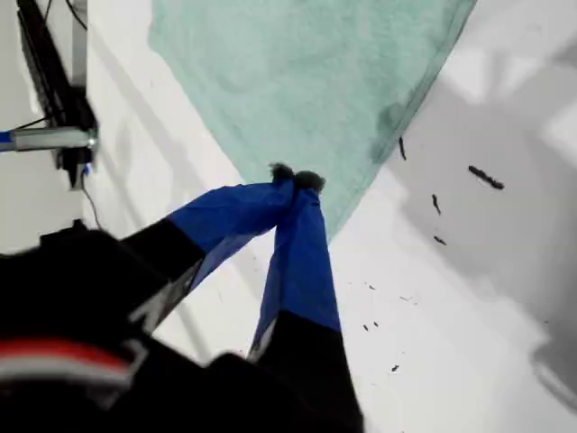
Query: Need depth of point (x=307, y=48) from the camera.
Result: About 23.1 centimeters
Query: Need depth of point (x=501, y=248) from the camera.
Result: About 17.8 centimeters
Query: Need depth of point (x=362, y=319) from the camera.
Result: About 24.7 centimeters
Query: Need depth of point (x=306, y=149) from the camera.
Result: About 24.7 centimeters
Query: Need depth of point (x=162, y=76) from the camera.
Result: About 37.9 centimeters
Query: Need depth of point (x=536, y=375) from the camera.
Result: About 18.2 centimeters
